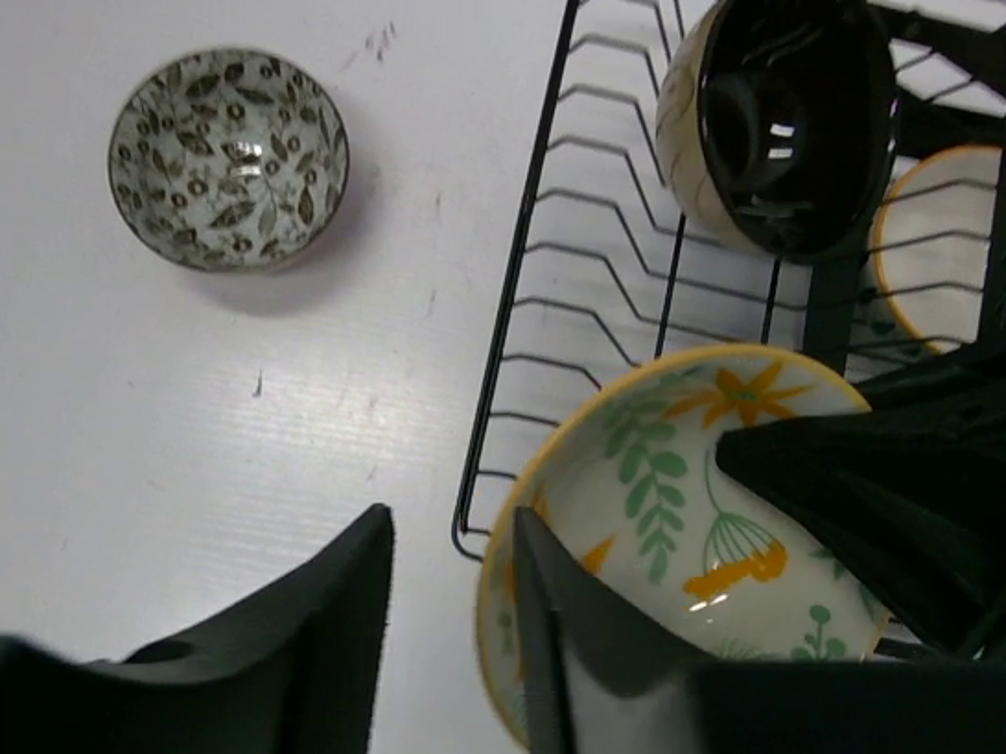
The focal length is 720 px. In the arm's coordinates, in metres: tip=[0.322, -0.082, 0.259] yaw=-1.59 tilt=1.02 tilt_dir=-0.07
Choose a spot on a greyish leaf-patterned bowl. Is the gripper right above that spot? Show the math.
Greyish leaf-patterned bowl: at (231, 142)
Going straight down, the gripper lands at: (431, 529)
Offset right in the image ≈ -0.115 m
Offset up in the image ≈ 0.210 m
Image right, in the arm's axes = (cos(yaw), sin(yaw)) = (cos(-1.59), sin(-1.59)) = (-0.019, -1.000)
Image up, in the arm's axes = (-sin(yaw), cos(yaw)) = (1.000, -0.019)
Move = offset right × image right + offset up × image up = -0.115 × (-0.019, -1.000) + 0.210 × (1.000, -0.019) = (0.212, 0.111) m
New position = tip + move = (0.322, -0.082) + (0.212, 0.111) = (0.534, 0.029) m
Length of the move = √(0.212² + 0.111²) = 0.239 m
Lined up (within 0.02 m)? 0.239 ≥ 0.02, so no
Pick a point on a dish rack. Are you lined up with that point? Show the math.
Dish rack: at (616, 282)
Going straight down, the gripper lands at: (431, 529)
Offset right in the image ≈ 0.103 m
Offset up in the image ≈ 0.142 m
Image right, in the arm's axes = (cos(yaw), sin(yaw)) = (cos(-1.59), sin(-1.59)) = (-0.019, -1.000)
Image up, in the arm's axes = (-sin(yaw), cos(yaw)) = (1.000, -0.019)
Move = offset right × image right + offset up × image up = 0.103 × (-0.019, -1.000) + 0.142 × (1.000, -0.019) = (0.140, -0.106) m
New position = tip + move = (0.322, -0.082) + (0.140, -0.106) = (0.462, -0.188) m
Length of the move = √(0.140² + (-0.106)²) = 0.176 m
Lined up (within 0.02 m)? 0.176 ≥ 0.02, so no
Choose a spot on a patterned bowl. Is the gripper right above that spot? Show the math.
Patterned bowl: at (627, 485)
Going straight down, the gripper lands at: (431, 529)
Offset right in the image ≈ 0.057 m
Offset up in the image ≈ 0.012 m
Image right, in the arm's axes = (cos(yaw), sin(yaw)) = (cos(-1.59), sin(-1.59)) = (-0.019, -1.000)
Image up, in the arm's axes = (-sin(yaw), cos(yaw)) = (1.000, -0.019)
Move = offset right × image right + offset up × image up = 0.057 × (-0.019, -1.000) + 0.012 × (1.000, -0.019) = (0.011, -0.057) m
New position = tip + move = (0.322, -0.082) + (0.011, -0.057) = (0.333, -0.139) m
Length of the move = √(0.011² + (-0.057)²) = 0.058 m
Lined up (within 0.02 m)? 0.058 ≥ 0.02, so no
